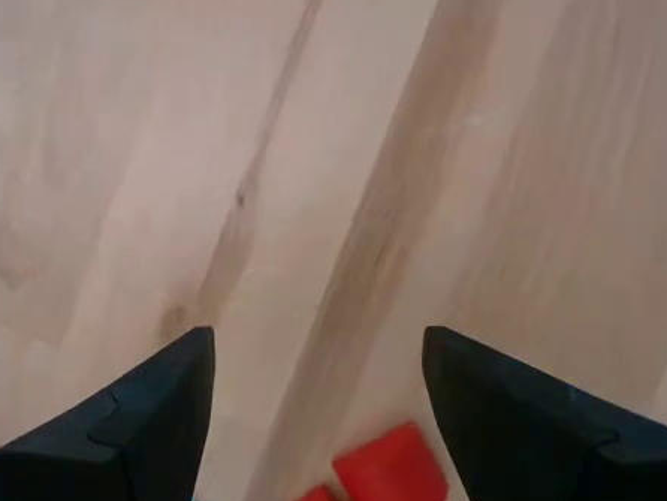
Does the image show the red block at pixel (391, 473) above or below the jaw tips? below
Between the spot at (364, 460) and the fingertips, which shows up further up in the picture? the fingertips
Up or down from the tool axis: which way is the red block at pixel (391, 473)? down
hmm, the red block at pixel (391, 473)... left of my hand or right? right
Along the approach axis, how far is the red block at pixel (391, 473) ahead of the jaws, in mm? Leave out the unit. 49
